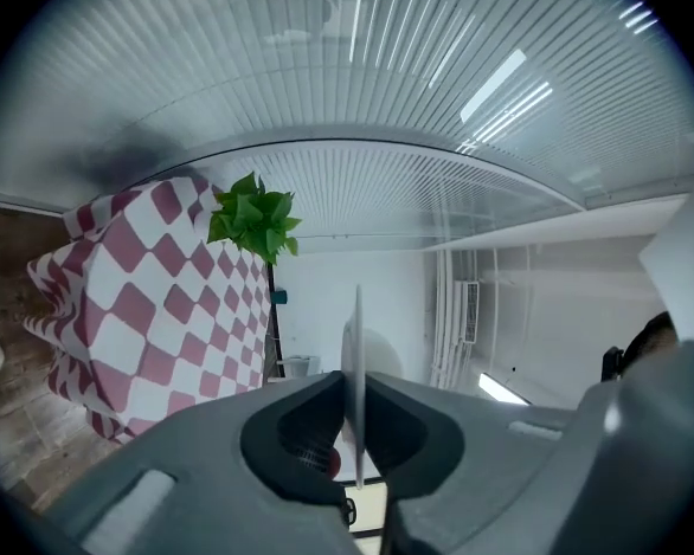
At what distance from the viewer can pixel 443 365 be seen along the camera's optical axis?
2.56 metres

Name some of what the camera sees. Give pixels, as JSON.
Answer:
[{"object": "plate", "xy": [355, 339]}, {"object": "table", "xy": [152, 303]}]

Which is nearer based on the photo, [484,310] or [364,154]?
[364,154]

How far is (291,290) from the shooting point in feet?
9.06

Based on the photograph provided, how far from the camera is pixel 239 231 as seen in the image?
0.30 m

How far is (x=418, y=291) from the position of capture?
2.97m

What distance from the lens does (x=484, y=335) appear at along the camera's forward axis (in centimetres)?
233.7

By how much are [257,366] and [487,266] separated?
311.5cm

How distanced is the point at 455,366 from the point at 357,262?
2428 mm

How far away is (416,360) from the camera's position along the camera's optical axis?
305.5 centimetres

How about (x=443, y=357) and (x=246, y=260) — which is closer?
(x=246, y=260)

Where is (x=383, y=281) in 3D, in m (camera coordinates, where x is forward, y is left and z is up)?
(2.882, -0.590, -0.056)

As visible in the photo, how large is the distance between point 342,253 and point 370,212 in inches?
71.75

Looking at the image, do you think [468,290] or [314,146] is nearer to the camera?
[314,146]

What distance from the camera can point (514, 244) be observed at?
176.1 cm

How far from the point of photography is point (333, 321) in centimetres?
286.3

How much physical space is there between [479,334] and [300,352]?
3.03 m

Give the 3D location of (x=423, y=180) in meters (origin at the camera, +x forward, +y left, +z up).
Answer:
(0.589, -0.279, 0.363)
